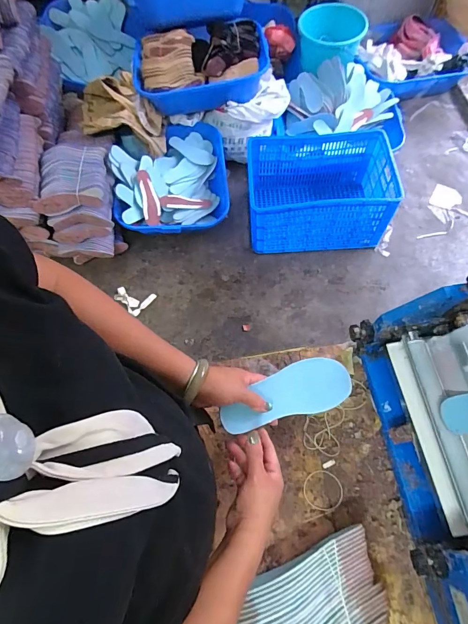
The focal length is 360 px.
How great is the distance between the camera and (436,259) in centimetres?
161.1

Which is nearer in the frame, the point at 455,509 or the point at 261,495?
the point at 261,495

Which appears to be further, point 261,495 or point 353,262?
point 353,262

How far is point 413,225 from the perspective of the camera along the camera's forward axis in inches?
65.69

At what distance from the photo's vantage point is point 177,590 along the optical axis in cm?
31.0

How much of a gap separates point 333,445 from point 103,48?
2164 mm

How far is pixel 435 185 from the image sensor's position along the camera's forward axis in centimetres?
177.6

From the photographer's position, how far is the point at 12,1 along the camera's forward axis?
4.293ft

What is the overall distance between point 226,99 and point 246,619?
5.958 ft

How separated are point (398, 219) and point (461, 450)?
135.5 centimetres

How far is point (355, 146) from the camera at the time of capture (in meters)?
1.626

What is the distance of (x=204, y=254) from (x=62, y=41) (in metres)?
1.297

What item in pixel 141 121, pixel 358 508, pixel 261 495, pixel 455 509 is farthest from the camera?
pixel 141 121

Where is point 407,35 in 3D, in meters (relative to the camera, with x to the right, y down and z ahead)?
(0.934, -1.486, 1.946)

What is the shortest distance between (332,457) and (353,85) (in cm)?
185.7

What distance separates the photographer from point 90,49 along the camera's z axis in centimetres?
183.6

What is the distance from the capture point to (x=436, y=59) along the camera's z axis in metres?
1.897

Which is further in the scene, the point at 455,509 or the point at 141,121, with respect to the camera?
the point at 141,121

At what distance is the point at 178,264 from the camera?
1.673m

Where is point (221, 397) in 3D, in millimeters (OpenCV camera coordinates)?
(-17, 114, 483)

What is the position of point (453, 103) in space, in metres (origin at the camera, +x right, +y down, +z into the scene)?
(1.192, -1.134, 1.969)

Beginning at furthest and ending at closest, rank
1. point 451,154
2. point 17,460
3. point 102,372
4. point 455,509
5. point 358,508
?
point 451,154 → point 358,508 → point 455,509 → point 102,372 → point 17,460

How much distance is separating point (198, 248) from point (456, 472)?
135.6 cm
